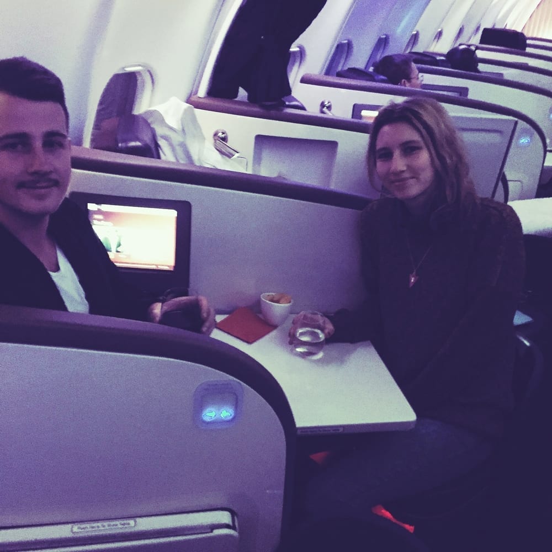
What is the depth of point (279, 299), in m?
1.65
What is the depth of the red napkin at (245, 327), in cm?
160.4
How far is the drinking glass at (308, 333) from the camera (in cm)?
153.1
